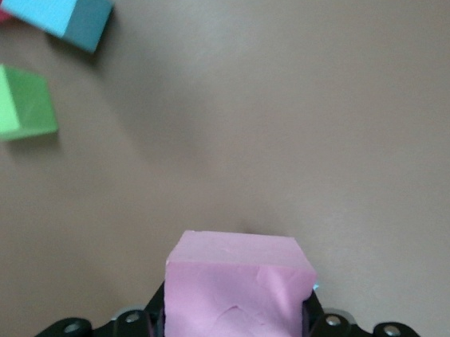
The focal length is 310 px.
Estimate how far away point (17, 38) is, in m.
0.34
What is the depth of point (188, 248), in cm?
14.1
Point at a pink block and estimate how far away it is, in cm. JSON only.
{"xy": [236, 287], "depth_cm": 12.2}
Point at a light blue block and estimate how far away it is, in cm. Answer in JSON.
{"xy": [73, 14], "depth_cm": 28.8}
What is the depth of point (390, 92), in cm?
36.8
